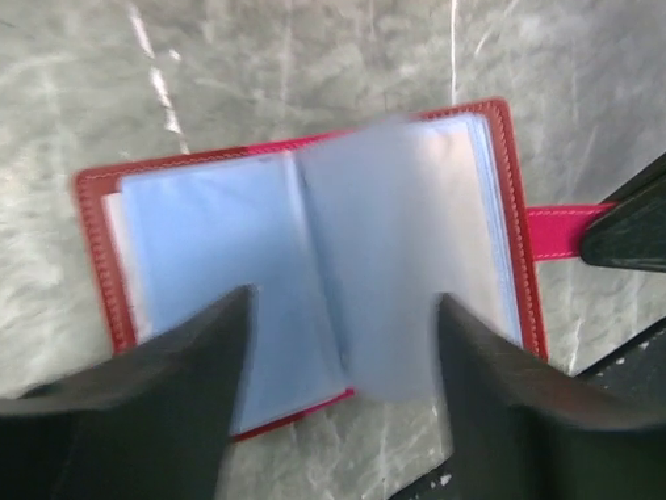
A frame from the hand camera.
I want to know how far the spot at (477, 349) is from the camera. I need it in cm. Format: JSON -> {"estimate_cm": 9.7}
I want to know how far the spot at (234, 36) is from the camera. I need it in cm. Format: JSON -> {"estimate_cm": 18.9}
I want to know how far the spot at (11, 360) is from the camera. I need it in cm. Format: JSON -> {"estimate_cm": 16.6}
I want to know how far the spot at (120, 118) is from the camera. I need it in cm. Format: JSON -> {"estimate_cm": 17.6}
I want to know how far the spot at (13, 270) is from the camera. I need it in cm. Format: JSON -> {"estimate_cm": 16.5}
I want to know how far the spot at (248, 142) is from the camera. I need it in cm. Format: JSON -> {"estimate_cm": 19.2}
